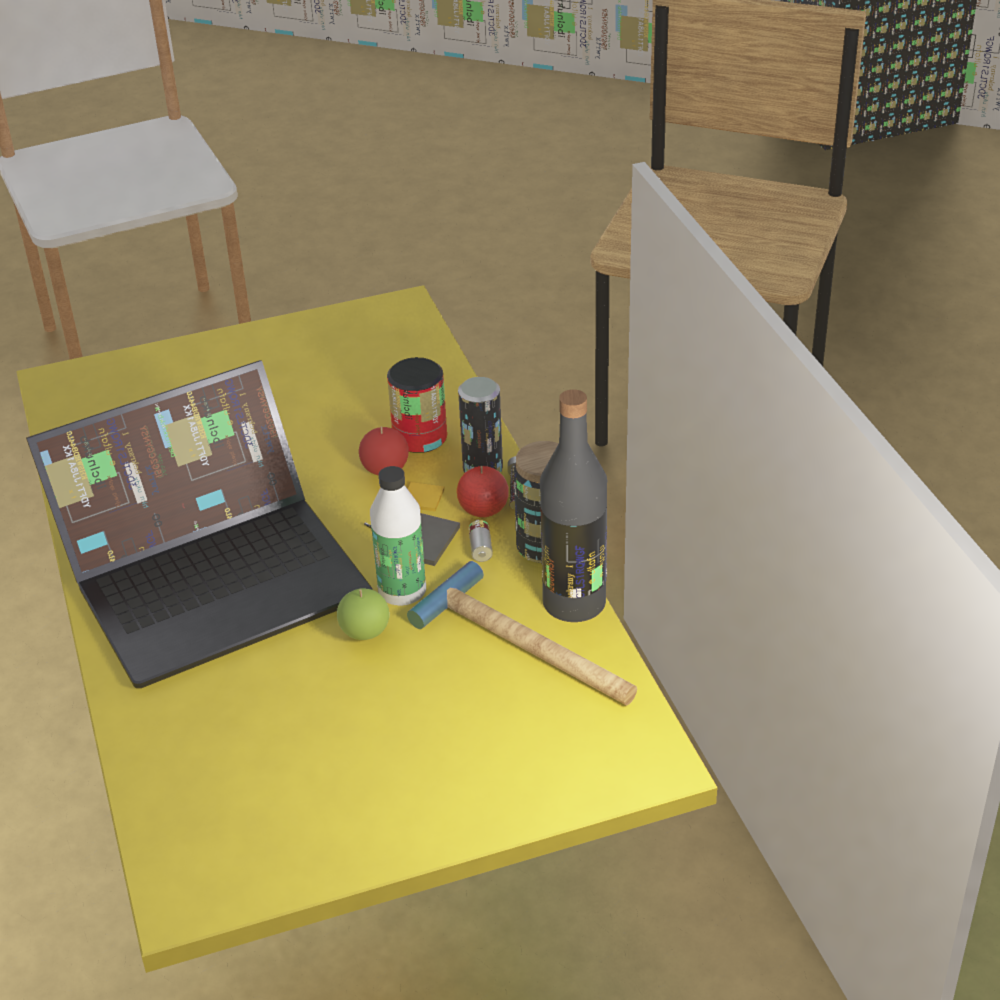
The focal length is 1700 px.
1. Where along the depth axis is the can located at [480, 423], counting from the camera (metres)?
~2.15 m.
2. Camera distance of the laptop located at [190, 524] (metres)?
~2.12 m.
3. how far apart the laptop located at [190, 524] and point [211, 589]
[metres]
~0.11 m.
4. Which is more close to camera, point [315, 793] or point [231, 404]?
Point [315, 793].
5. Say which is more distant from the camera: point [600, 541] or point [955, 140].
Point [955, 140].
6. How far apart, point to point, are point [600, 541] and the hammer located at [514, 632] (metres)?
~0.15 m.
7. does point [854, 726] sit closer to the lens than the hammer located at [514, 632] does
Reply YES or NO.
NO.
